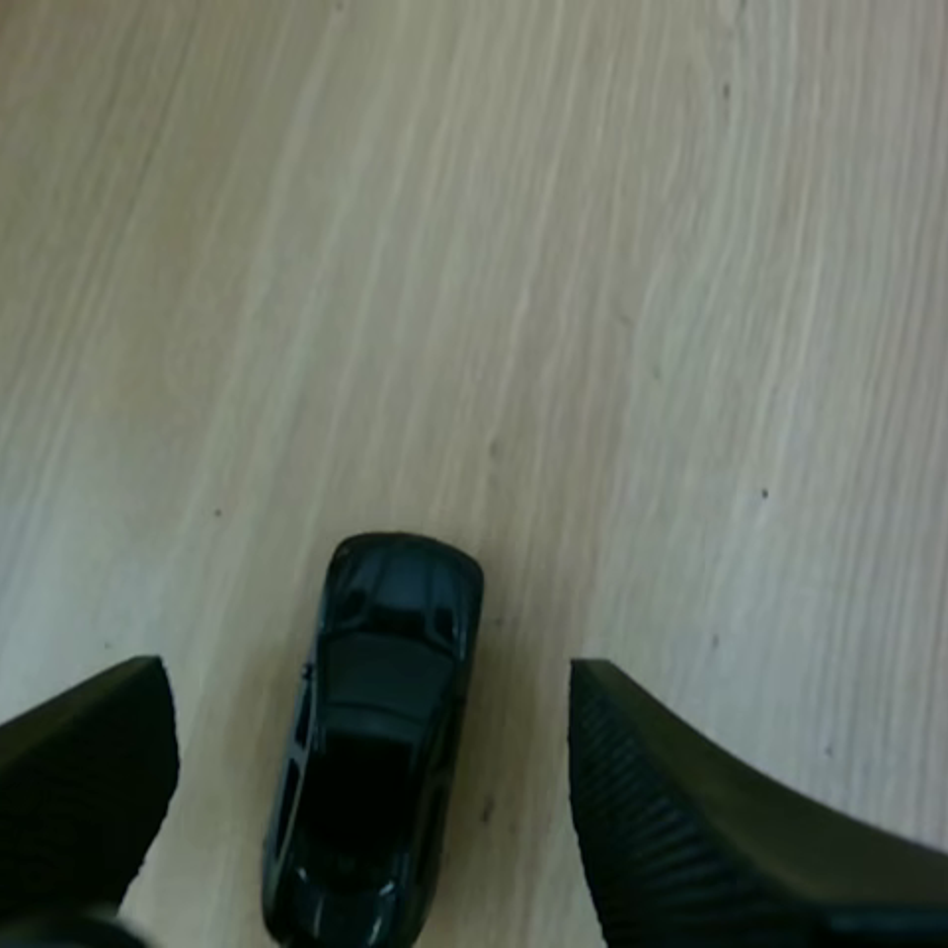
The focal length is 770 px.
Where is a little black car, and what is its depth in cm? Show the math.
Location: (380, 763)
Edges: (291, 731), (454, 758)
Span in pixels = √((454 - 291)² + (758 - 731)²) = 165 px
Physical span ≈ 2.6 cm
Distance from the camera = focal length × physical span / span in pixels = 770 × 2.6 / 165 = 12.1 cm
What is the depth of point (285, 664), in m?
0.141
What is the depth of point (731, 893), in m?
0.063
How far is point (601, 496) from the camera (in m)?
0.148
